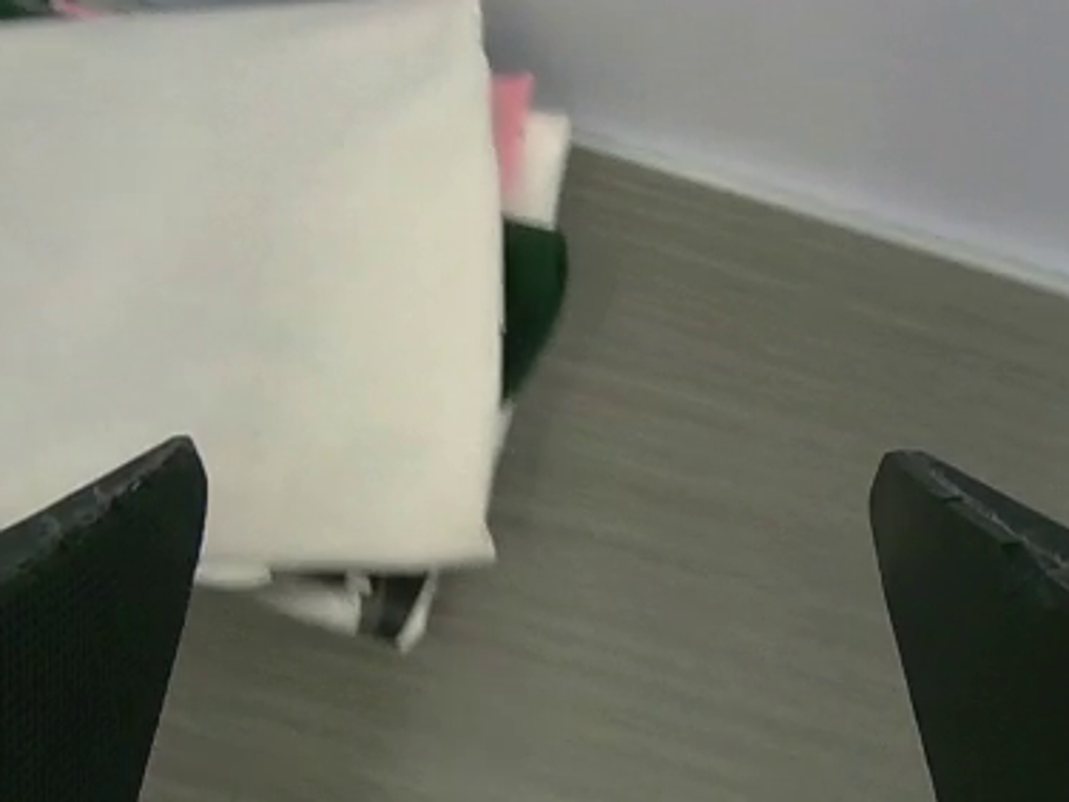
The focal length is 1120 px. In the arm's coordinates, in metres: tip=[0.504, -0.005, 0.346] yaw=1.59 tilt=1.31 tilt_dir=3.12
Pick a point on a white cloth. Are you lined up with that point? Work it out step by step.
White cloth: at (132, 231)
Where the gripper would land, going straight down: (447, 721)
Gap right in the picture ≈ -0.125 m
Gap up in the picture ≈ 0.159 m
Picture right, in the arm's axes = (cos(yaw), sin(yaw)) = (cos(1.59), sin(1.59)) = (-0.019, 1.000)
Picture up, in the arm's axes = (-sin(yaw), cos(yaw)) = (-1.000, -0.019)
Move = gap right × picture right + gap up × picture up = -0.125 × (-0.019, 1.000) + 0.159 × (-1.000, -0.019) = (-0.157, -0.128) m
Target = tip + move = (0.504, -0.005) + (-0.157, -0.128) = (0.347, -0.133) m
Distance to move = √((-0.157)² + (-0.128)²) = 0.203 m
Lined up (within 0.02 m)? 0.203 ≥ 0.02, so no
